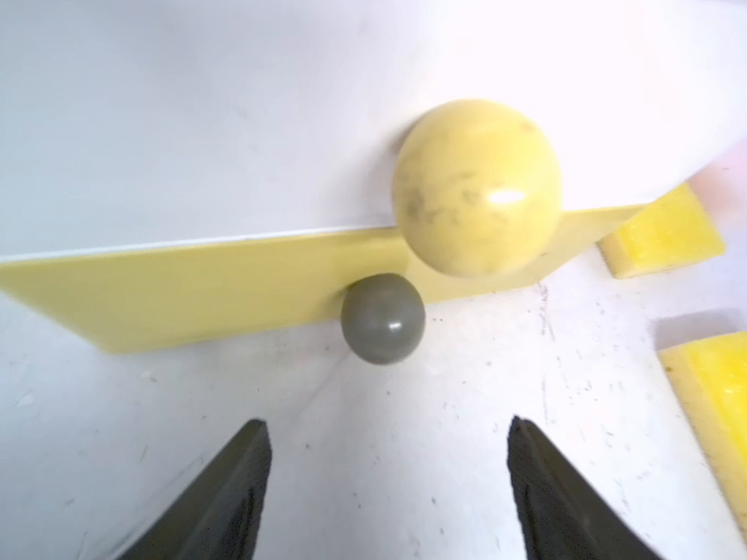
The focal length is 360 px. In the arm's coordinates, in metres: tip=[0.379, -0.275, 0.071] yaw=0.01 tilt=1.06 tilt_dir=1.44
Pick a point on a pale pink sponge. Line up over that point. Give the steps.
Pale pink sponge: pixel (745, 188)
Spot straight below the gripper: (360, 453)
Offset right in the image: about 0.237 m
Offset up in the image: about 0.140 m
Image right, in the arm's axes = (cos(yaw), sin(yaw)) = (cos(0.01), sin(0.01)) = (1.000, 0.010)
Image up, in the arm's axes = (-sin(yaw), cos(yaw)) = (-0.010, 1.000)
Move = offset right * image right + offset up * image up = 0.237 * (1.000, 0.010) + 0.140 * (-0.010, 1.000) = (0.236, 0.142) m
New position = tip + move = (0.379, -0.275) + (0.236, 0.142) = (0.615, -0.133) m
Length of the move = sqrt(0.236^2 + 0.142^2) = 0.275 m
Lined up before the move (within 0.02 m)? 0.275 >= 0.02, so no
